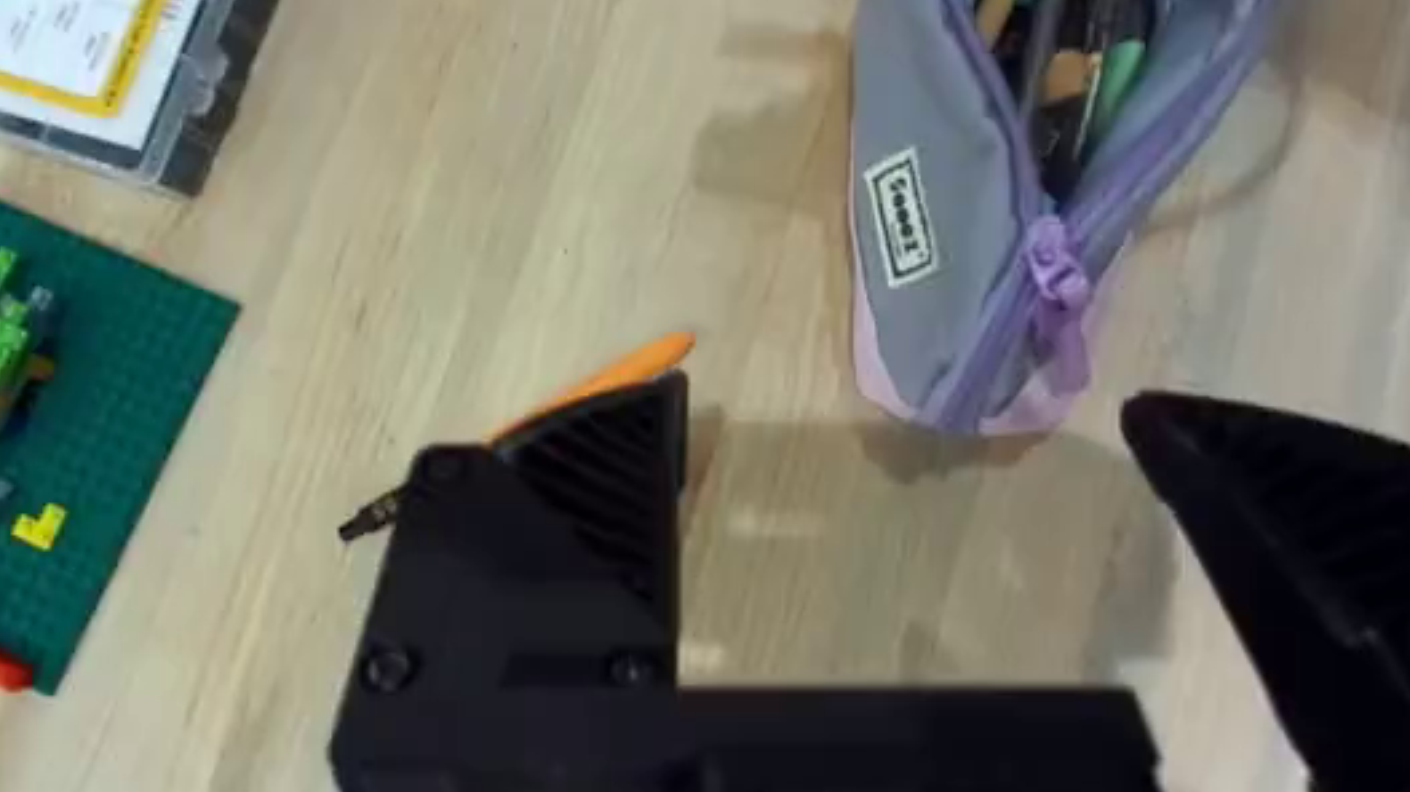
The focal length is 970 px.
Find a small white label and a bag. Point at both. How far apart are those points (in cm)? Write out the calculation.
Small white label: pixel (894, 172), depth ≈ 30.3 cm
Bag: pixel (983, 263), depth ≈ 27.3 cm
Difference across the image ≈ 3.6 cm
Depth difference = 30.3 − 27.3 = 3.0 cm
Total distance = √(difference across the image² + depth difference²) = √(3.6² + 3.0²) = 4.7 cm
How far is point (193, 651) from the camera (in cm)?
36.0
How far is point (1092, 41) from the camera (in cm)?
33.1
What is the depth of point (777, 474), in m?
0.35
